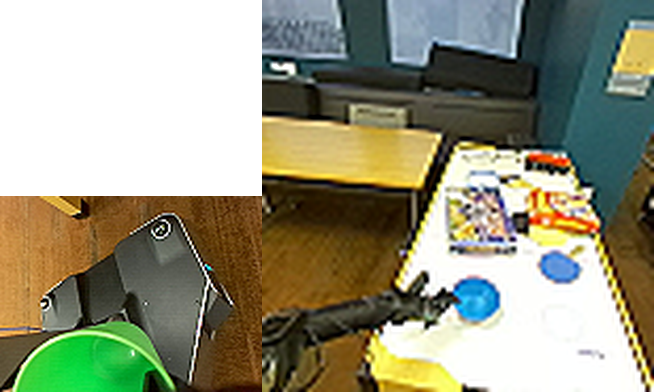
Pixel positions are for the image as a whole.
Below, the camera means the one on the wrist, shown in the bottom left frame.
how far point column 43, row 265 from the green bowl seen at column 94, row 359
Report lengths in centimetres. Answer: 121.6
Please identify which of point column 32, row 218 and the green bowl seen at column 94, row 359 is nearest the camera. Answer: green bowl seen at column 94, row 359
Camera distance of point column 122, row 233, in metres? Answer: 0.943
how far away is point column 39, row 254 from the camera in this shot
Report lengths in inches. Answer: 50.1
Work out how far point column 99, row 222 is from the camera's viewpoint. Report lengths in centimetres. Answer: 102.3
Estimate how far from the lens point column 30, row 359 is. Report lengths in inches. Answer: 5.4
